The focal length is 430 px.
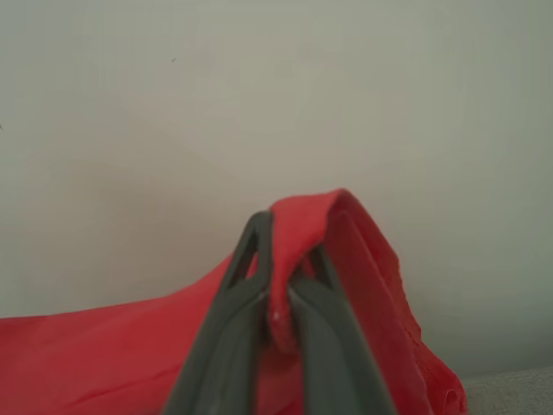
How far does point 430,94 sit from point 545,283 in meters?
0.196

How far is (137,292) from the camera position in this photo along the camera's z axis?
1.211 feet

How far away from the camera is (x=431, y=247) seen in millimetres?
327

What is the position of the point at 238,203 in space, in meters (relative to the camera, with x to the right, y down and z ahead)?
(-0.028, -0.003, 0.319)

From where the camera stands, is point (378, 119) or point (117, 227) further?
point (117, 227)

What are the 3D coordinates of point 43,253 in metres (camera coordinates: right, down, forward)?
(-0.190, 0.038, 0.354)

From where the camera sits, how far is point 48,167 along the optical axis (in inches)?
12.37

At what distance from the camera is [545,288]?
33.9cm

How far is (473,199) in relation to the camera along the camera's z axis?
30.3 cm

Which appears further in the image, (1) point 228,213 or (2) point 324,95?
(1) point 228,213

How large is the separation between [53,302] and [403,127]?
330 mm

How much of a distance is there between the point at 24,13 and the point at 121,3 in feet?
0.201

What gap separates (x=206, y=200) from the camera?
31.9 cm

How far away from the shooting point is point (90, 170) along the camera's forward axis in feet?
1.028

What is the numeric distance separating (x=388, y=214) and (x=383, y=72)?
10.5 centimetres

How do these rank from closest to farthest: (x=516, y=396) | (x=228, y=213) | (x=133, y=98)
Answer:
(x=516, y=396), (x=133, y=98), (x=228, y=213)

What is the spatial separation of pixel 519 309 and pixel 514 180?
0.129m

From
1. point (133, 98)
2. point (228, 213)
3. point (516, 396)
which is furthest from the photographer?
point (228, 213)

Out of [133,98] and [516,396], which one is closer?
[516,396]

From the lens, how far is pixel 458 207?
1.010 ft

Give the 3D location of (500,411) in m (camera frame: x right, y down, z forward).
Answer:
(0.132, 0.120, 0.240)

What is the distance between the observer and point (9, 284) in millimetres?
373

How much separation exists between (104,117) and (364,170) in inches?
7.16
